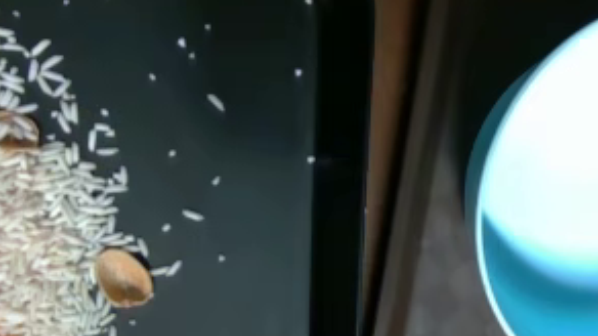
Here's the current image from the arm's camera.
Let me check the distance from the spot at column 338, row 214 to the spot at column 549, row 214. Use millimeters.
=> 78 mm
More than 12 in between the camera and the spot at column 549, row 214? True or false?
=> false
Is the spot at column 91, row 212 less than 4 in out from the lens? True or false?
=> false
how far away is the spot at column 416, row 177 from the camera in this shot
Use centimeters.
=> 22.0 cm
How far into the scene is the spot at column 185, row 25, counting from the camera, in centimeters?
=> 20.9 cm
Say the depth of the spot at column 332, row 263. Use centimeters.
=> 21.0 cm
